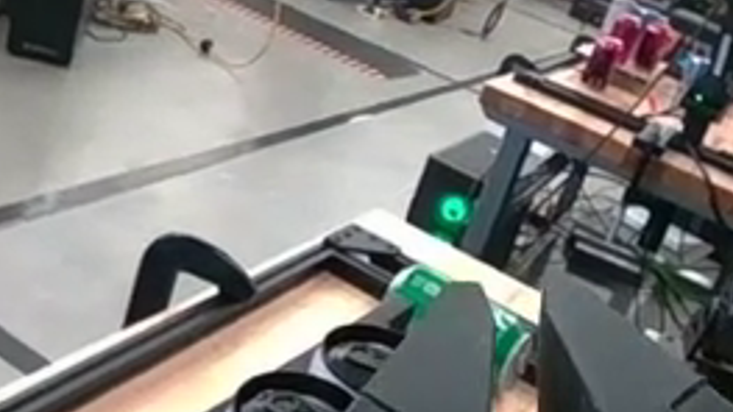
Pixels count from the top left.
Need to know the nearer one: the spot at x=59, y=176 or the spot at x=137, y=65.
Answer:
the spot at x=59, y=176
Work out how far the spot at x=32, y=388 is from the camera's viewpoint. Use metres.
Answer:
0.59 m
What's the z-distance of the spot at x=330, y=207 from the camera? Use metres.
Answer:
3.19 m
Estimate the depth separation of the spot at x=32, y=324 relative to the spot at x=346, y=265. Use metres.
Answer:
1.26 m
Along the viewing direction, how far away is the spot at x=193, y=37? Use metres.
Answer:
4.46 m
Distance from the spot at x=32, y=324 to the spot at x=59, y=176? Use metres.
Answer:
0.80 m
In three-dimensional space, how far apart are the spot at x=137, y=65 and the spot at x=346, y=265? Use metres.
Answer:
3.24 m
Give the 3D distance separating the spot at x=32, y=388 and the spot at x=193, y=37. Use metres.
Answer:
4.03 m
